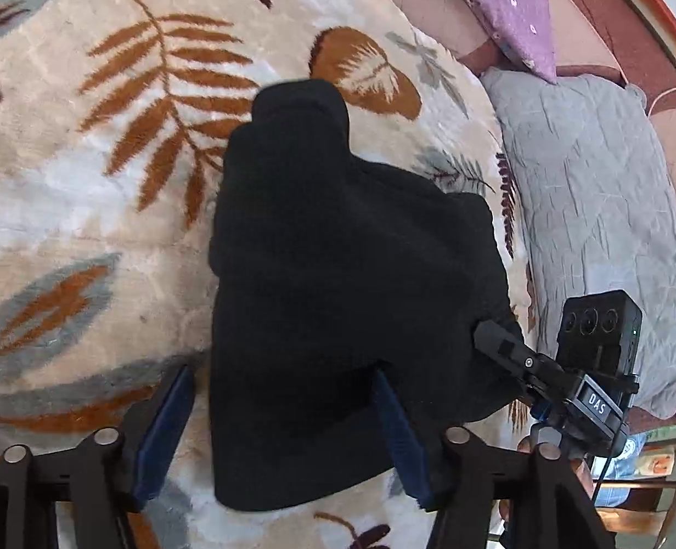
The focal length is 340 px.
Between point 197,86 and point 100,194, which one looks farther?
point 197,86

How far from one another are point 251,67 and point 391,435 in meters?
0.194

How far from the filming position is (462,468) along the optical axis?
0.065 metres

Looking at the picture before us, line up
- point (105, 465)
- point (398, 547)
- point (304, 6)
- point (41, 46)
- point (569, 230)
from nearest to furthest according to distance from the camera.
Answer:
1. point (105, 465)
2. point (41, 46)
3. point (398, 547)
4. point (304, 6)
5. point (569, 230)

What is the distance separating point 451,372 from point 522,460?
9.6 centimetres

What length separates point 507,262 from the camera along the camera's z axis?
374 millimetres

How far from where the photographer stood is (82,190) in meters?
0.095

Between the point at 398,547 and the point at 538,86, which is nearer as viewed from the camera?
the point at 398,547

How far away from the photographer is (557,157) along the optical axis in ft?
1.395

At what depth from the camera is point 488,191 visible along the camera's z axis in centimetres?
38.1

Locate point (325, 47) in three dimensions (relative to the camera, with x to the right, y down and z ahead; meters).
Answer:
(-0.002, -0.174, 0.218)

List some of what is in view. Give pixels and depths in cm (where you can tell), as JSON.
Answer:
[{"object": "leaf-patterned blanket", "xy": [24, 195], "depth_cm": 7.8}, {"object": "grey quilt", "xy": [600, 222]}, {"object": "purple pillow", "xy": [518, 25]}]

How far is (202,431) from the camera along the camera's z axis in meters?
0.112

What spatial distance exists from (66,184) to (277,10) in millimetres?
202

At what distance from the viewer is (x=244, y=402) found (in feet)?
0.375

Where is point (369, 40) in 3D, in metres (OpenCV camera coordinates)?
(0.041, -0.230, 0.277)

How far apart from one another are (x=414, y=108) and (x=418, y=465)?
306 millimetres

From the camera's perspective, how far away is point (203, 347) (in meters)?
0.120
